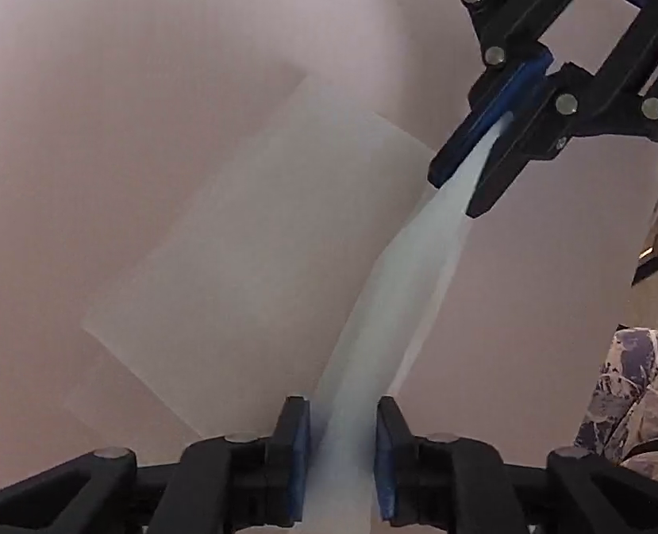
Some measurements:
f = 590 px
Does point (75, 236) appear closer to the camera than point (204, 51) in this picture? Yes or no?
Yes.
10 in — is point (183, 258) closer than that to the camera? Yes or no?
Yes.
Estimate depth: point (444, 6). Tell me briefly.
11.3 in, roughly.
